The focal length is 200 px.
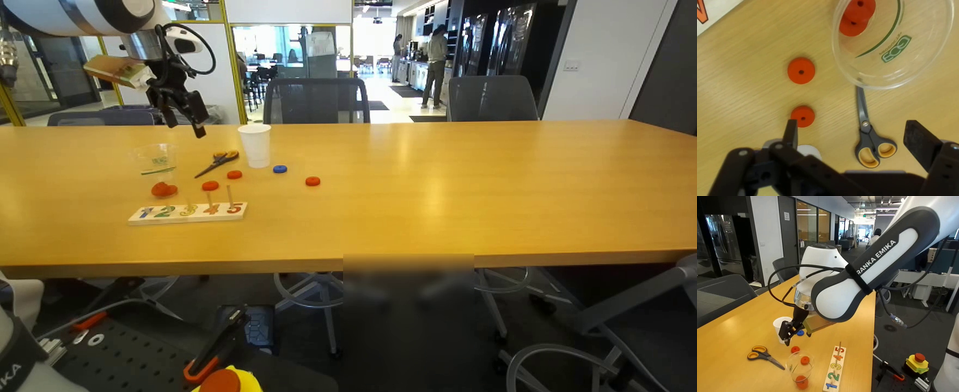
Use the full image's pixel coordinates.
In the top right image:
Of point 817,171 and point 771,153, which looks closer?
point 817,171

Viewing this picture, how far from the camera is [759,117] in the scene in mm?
300

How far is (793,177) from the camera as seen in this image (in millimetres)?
93

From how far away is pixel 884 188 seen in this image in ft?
0.288

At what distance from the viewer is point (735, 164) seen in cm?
9.5

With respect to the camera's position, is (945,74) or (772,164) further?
(945,74)

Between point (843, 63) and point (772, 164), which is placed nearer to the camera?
point (772, 164)

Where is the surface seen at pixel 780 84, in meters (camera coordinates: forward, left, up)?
(0.279, 0.067, 0.019)

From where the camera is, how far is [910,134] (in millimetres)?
155

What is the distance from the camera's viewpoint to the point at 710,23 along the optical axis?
212mm

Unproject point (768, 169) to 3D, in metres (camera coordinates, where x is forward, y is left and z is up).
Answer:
(0.110, 0.033, -0.041)

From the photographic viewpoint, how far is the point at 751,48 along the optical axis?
245 millimetres

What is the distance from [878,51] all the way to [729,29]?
0.193 meters

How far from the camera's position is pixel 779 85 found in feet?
0.918

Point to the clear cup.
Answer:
(896, 48)

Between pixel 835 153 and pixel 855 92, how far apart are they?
131 mm

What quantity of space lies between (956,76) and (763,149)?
1.089ft
